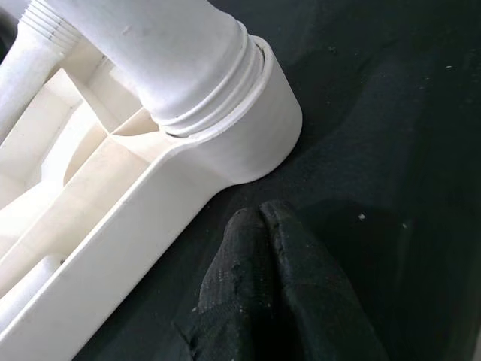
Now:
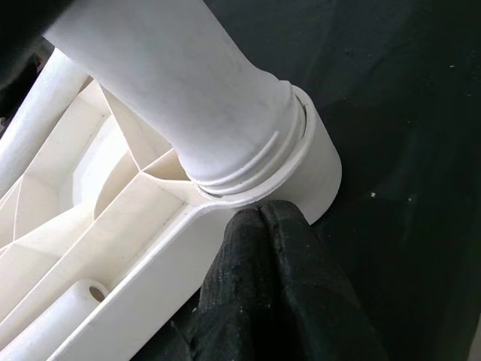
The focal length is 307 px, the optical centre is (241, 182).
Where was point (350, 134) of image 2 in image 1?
[310, 98]
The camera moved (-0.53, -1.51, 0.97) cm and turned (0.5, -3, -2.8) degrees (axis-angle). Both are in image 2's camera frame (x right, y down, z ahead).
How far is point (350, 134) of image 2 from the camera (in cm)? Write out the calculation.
In image 1: (310, 98)
Lens distortion: small
Without the rotation = (310, 98) rotated by (-0.5, 3, 2.8) degrees = (331, 104)
Shift in y = 104 - 134 = -30 px
Pixels from centre = 104 - 182 = -78 px
Depth = (focal length × move down - pixels from centre × move ahead) / shift = (307 × (-1.51) - (-78) × 0.97) / (-30) = (-463.57 - (-75.66)) / (-30) = -387.91 / (-30) = 12.9 cm
